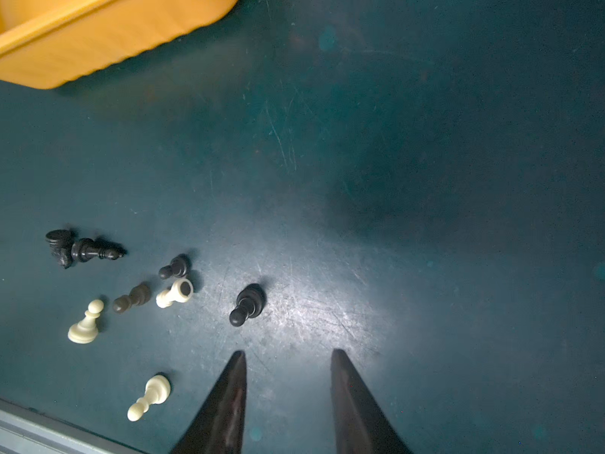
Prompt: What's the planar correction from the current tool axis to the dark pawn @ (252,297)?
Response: Left by 23 mm, then down by 45 mm

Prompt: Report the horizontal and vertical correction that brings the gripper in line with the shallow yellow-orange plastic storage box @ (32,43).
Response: Left by 153 mm, then up by 110 mm

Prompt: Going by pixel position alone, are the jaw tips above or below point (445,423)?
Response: Above

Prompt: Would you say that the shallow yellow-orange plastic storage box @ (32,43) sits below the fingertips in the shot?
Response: No

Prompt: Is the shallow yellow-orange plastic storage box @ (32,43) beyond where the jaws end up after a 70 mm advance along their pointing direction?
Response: Yes

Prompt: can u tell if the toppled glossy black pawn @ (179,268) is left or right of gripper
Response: Left

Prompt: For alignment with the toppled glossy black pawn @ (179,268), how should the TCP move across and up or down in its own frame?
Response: Left by 84 mm, then down by 36 mm

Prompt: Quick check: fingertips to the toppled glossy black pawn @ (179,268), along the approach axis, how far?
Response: 106 mm

